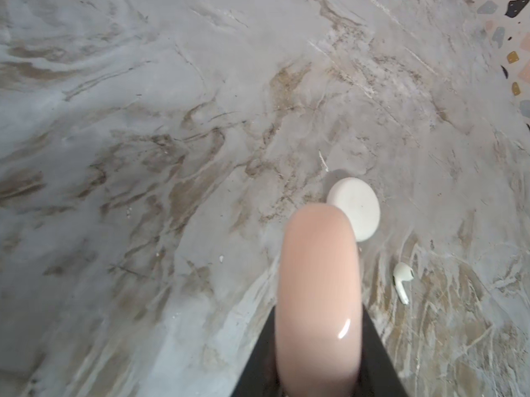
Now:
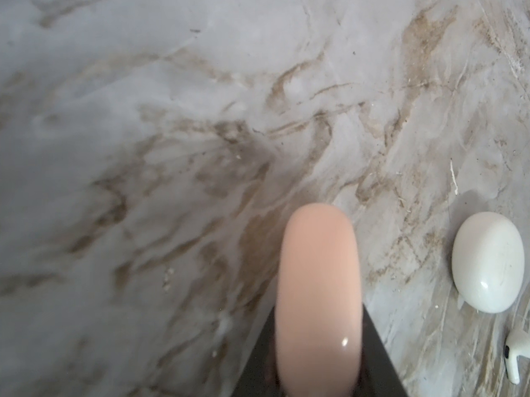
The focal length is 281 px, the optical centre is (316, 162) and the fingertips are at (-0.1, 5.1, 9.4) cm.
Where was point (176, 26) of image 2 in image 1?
[129, 94]
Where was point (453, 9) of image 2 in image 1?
[307, 64]
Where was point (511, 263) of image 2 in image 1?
[363, 204]
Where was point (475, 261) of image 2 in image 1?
[334, 205]
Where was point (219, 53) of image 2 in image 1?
[152, 103]
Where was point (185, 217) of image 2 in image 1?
[137, 182]
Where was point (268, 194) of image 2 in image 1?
[185, 171]
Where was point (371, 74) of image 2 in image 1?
[249, 105]
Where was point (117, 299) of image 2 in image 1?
[102, 221]
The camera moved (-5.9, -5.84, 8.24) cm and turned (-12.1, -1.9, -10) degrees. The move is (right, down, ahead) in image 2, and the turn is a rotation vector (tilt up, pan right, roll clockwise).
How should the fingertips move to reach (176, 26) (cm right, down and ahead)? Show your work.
In image 1: (129, 94)
Lens distortion: small
Without the rotation = (129, 94) rotated by (12.1, 1.9, 10) degrees = (147, -5)
Parallax in y = -5 - 26 = -31 px
Pixels from centre = -5 - 162 = -167 px
Depth = (focal length × move down - pixels from centre × move ahead) / parallax = (281 × (-5.84) - (-167) × 8.24) / (-31) = (-1641.04 - (-1376.08)) / (-31) = -264.96 / (-31) = 8.5 cm
Right of the camera ≈ -4.3 cm
Down from the camera ≈ -3.8 cm
Offset = (right, down, depth) - fingertips = (-4.3, -3.8, 8.5) - (-0.1, 5.1, 9.4) = (-4.2, -8.9, -0.9) cm
Would the fingertips close on that exact spot? no
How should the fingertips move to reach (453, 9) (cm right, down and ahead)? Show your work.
In image 1: (307, 64)
Lens distortion: small
Without the rotation = (307, 64) rotated by (12.1, 1.9, 10) degrees = (340, -8)
Parallax in x = 340 - 453 = -113 px
Pixels from centre = 340 - 316 = 24 px
Depth = (focal length × move right - pixels from centre × move ahead) / parallax = (281 × (-5.9) - 24 × 8.24) / (-113) = (-1657.9 - 197.76) / (-113) = -1855.66 / (-113) = 16.4 cm
Right of the camera ≈ 8.1 cm
Down from the camera ≈ -8.3 cm
Offset = (right, down, depth) - fingertips = (8.1, -8.3, 16.4) - (-0.1, 5.1, 9.4) = (8.2, -13.4, 7.0) cm
Would the fingertips close on that exact spot? no
